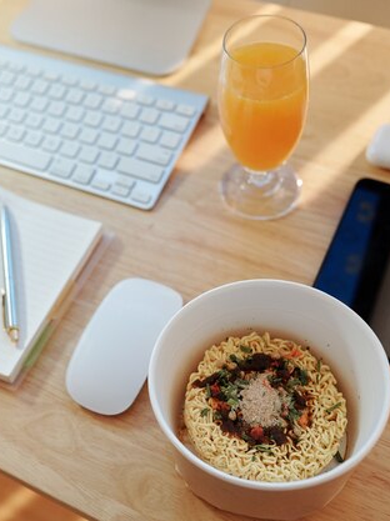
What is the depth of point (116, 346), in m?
0.692
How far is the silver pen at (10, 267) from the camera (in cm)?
73.8
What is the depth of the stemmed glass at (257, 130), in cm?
69.7
